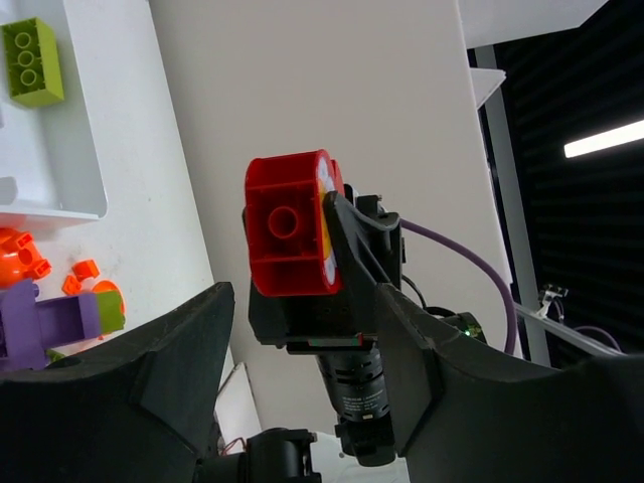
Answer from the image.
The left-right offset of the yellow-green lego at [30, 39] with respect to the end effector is 233 mm to the left.
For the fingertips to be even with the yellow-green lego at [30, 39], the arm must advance 252 mm.
